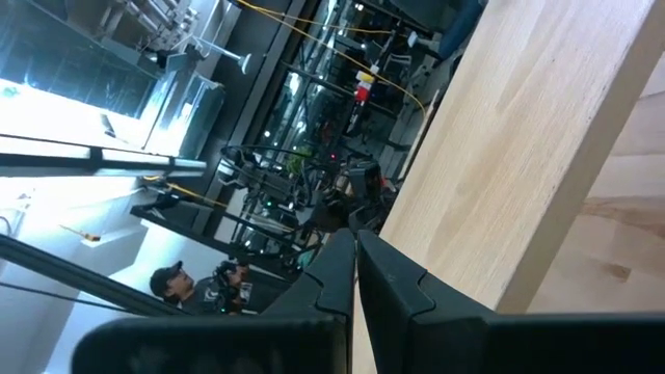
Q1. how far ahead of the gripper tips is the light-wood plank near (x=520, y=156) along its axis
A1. ~5.3 cm

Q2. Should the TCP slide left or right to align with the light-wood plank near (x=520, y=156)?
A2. Right

